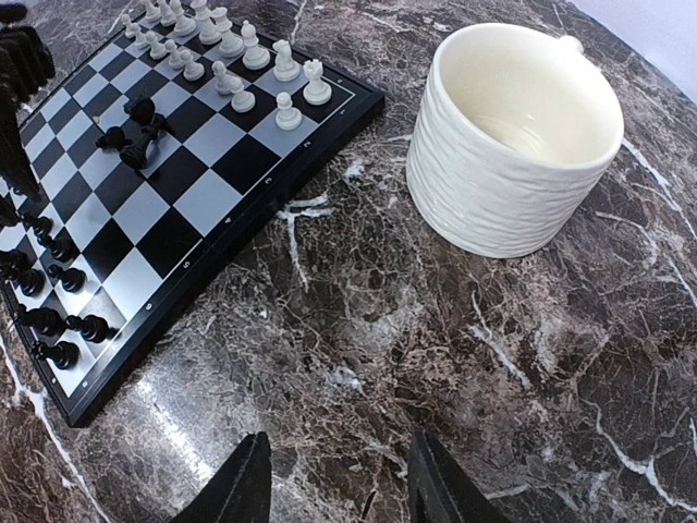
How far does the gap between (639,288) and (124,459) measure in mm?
331

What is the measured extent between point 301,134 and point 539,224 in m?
0.142

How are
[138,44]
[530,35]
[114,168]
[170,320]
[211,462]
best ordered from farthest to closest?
[138,44] → [114,168] → [170,320] → [211,462] → [530,35]

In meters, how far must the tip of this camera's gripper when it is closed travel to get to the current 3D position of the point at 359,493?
0.095

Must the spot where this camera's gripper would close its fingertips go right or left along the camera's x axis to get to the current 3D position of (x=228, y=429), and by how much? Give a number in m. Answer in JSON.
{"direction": "left", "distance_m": 0.059}

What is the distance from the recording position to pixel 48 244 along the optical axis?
0.642 ft

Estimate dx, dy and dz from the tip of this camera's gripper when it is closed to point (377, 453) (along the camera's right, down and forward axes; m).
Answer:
(0.019, 0.043, 0.075)

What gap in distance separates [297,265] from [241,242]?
0.113 feet

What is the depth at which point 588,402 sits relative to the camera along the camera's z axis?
16.6 cm

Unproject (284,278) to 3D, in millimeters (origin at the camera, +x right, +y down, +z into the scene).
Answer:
(-29, 9, 202)

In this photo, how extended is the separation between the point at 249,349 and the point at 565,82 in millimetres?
214

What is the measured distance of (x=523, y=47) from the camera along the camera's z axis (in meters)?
0.149

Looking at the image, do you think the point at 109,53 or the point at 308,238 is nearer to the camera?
the point at 308,238

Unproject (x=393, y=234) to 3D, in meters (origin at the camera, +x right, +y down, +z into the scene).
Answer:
(0.031, -0.015, 0.206)

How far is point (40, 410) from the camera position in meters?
0.184

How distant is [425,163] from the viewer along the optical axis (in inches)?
6.72

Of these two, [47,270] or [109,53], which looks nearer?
[47,270]

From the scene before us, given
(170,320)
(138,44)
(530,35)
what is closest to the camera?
(530,35)

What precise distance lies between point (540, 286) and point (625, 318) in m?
0.064

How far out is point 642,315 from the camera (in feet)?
0.581

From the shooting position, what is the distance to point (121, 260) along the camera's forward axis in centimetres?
19.6

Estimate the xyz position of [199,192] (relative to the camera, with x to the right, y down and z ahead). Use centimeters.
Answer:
(-8.1, -4.1, 20.6)

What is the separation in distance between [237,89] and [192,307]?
14.4cm

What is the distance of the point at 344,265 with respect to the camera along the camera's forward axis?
20.2 cm

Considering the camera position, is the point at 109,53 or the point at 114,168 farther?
the point at 109,53

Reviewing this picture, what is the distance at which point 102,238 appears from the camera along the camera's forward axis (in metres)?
0.202

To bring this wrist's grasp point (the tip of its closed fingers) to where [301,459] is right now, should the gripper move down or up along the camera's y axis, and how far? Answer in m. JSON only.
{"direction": "down", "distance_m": 0.048}
